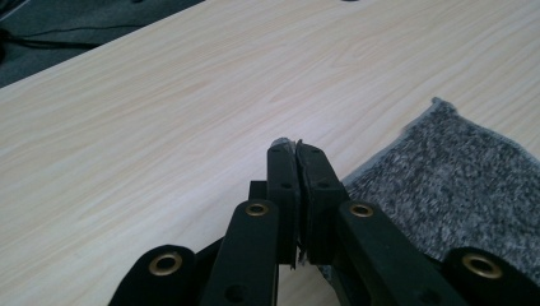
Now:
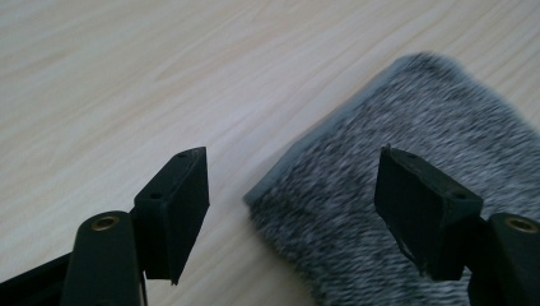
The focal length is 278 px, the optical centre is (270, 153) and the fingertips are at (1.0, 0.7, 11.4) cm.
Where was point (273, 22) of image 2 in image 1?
[346, 66]
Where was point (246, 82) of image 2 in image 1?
[330, 106]
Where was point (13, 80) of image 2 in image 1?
[173, 100]
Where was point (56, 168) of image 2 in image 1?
[209, 156]
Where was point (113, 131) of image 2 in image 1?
[244, 134]
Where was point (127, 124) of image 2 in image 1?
[253, 130]
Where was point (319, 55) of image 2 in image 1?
[379, 90]
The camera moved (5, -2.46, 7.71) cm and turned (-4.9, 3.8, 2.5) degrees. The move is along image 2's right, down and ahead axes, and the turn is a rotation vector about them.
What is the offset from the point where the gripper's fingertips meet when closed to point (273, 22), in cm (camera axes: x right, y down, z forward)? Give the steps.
Match in image 1: (346, 66)
Lens distortion: small
Corrected for the turn = (346, 66) rotated by (4.9, -3.8, -2.5) degrees = (324, 38)
Disparity in x = 324 - 273 = 51 px
Pixels from centre = 324 - 270 = 54 px
Depth = (focal length * move right - pixels from centre * move ahead) / disparity = (278 * 5 - 54 * 7.71) / 51 = (1390 - 416.34) / 51 = 973.66 / 51 = 19.1 cm
Right of the camera = (x - centre x) * depth / focal length = (273 - 270) * 19.1 / 278 = 0.2 cm
Down from the camera = (y - centre y) * depth / focal length = (22 - 153) * 19.1 / 278 = -9.0 cm
Offset = (right, down, depth) - fingertips = (0.2, -9.0, 19.1) - (1.0, 0.7, 11.4) = (-0.8, -9.7, 7.7) cm
Would the fingertips close on that exact spot? no
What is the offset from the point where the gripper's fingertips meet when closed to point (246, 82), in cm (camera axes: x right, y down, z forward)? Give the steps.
Match in image 1: (330, 106)
Lens distortion: small
Corrected for the turn = (330, 106) rotated by (4.9, -3.8, -2.5) degrees = (309, 80)
Disparity in x = 309 - 246 = 63 px
Pixels from centre = 309 - 270 = 39 px
Depth = (focal length * move right - pixels from centre * move ahead) / disparity = (278 * 5 - 39 * 7.71) / 63 = (1390 - 300.69) / 63 = 1089.31 / 63 = 17.3 cm
Right of the camera = (x - centre x) * depth / focal length = (246 - 270) * 17.3 / 278 = -1.5 cm
Down from the camera = (y - centre y) * depth / focal length = (82 - 153) * 17.3 / 278 = -4.4 cm
Offset = (right, down, depth) - fingertips = (-1.5, -4.4, 17.3) - (1.0, 0.7, 11.4) = (-2.5, -5.1, 5.9) cm
Would the fingertips close on that exact spot? no
